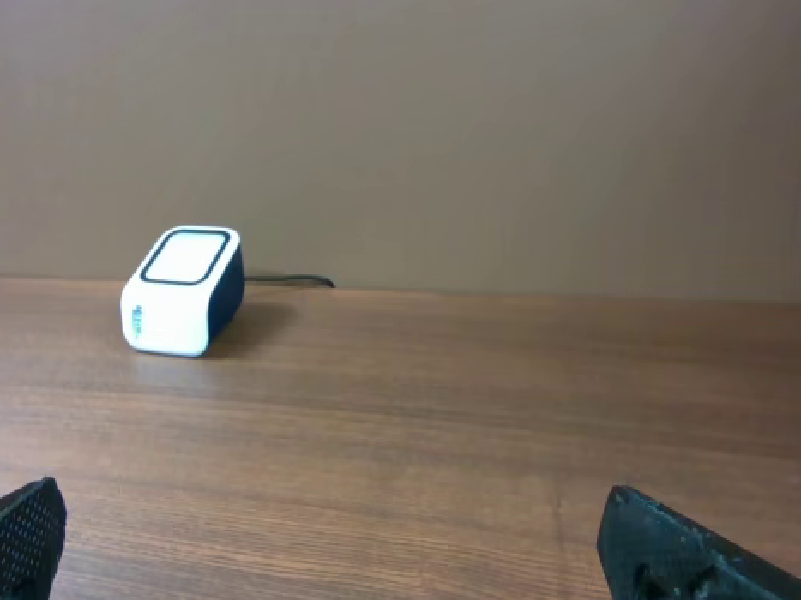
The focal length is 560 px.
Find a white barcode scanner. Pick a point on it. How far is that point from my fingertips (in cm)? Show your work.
Where the fingertips would meet: pixel (331, 510), depth: about 9.5 cm
White barcode scanner: pixel (184, 290), depth: about 49.9 cm
Forward = object depth - fingertip depth = 49.9 - 9.5 = 40.4 cm
Right of the fingertips: about -13.3 cm
Down from the fingertips: about -4.9 cm
Total distance = sqrt(forward^2 + right^2 + down^2) = sqrt(40.4^2 + (-13.3)^2 + (-4.9)^2) = 42.8 cm
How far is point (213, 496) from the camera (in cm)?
35.3
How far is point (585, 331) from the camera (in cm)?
52.5
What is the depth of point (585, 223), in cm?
56.3
